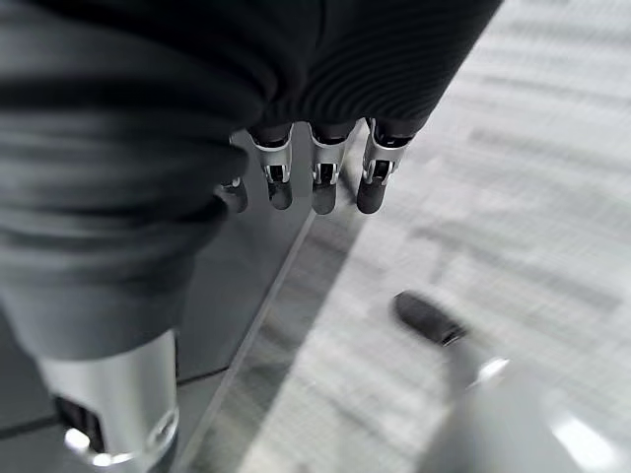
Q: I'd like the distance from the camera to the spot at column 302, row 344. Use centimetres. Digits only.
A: 64.2
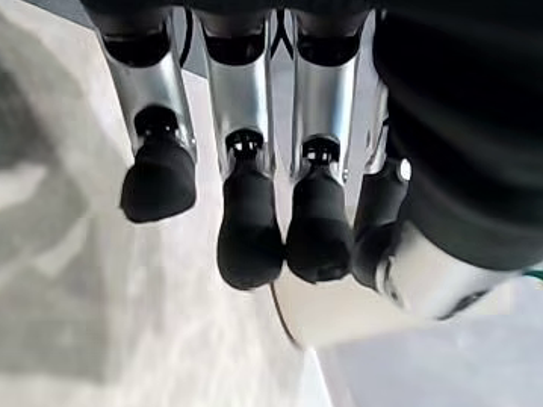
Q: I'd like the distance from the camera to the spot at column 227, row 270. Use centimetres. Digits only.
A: 11.6
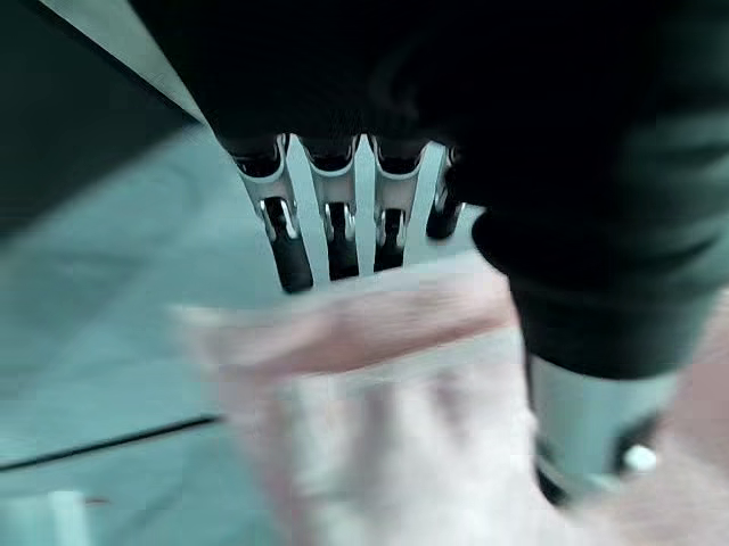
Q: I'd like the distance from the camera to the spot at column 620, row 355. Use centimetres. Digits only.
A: 7.2
